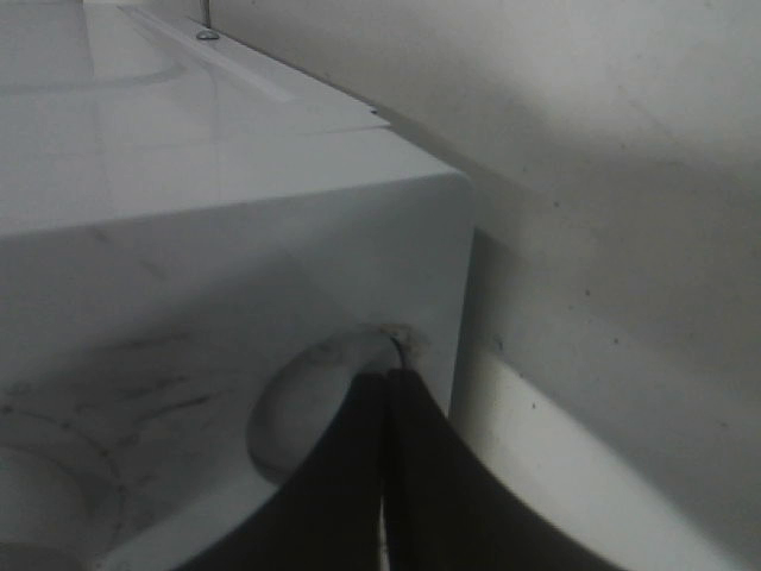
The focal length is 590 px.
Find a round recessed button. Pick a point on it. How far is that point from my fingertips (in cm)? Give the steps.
Where the fingertips would meet: pixel (381, 416), depth ≈ 12.0 cm
Round recessed button: pixel (312, 399), depth ≈ 11.0 cm
Forward = object depth - fingertip depth = 11.0 - 12.0 = -1.0 cm
Right of the fingertips ≈ -1.3 cm
Down from the fingertips ≈ -0.6 cm
Distance = √(forward² + right² + down²) = √((-1.0)² + (-1.3)² + (-0.6)²) = 1.7 cm
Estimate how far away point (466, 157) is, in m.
0.141
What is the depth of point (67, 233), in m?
0.077
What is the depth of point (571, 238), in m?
0.117
